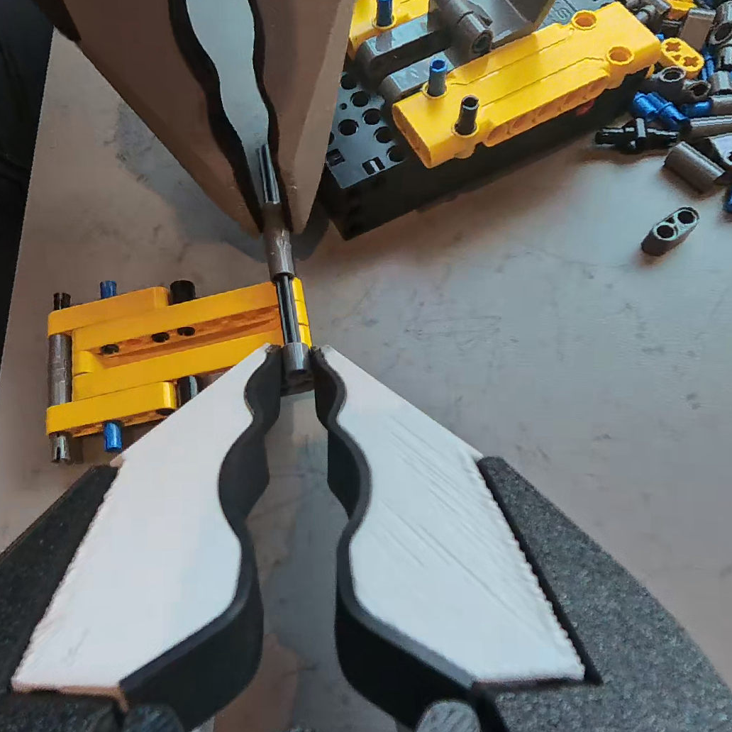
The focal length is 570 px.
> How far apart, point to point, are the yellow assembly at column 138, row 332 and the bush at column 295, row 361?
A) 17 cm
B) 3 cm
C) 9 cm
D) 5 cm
D
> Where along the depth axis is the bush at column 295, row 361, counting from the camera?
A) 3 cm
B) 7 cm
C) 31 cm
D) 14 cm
D
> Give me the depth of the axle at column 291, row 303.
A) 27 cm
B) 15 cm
B
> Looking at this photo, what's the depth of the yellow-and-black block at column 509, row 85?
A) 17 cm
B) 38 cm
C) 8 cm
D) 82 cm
A
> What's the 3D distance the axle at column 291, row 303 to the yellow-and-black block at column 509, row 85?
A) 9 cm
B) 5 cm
A
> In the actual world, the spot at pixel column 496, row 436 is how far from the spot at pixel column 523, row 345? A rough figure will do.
3 cm
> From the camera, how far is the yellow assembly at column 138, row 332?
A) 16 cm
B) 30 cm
A
